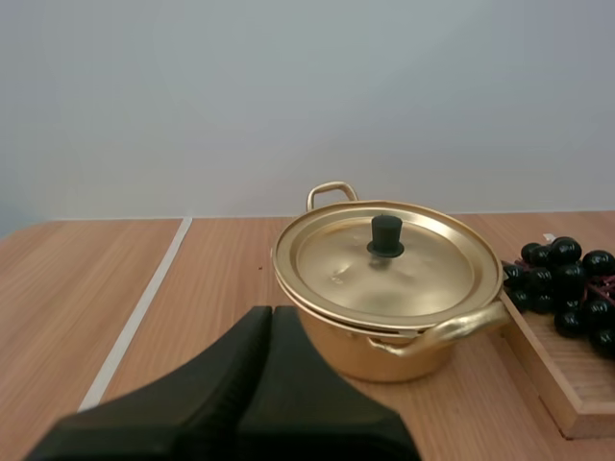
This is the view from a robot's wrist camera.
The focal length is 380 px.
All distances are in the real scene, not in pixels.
Euclidean distance point (316, 106) to point (91, 244): 0.31 metres.
nearest pick (point (50, 85), point (582, 305)): Point (582, 305).
camera depth of point (316, 106): 0.43 metres.
point (91, 244) compared to point (521, 314), nearer: Point (521, 314).
sensor-to-point (422, 71) distance: 0.41 metres.
lens-to-point (423, 445) distance: 0.23 metres.
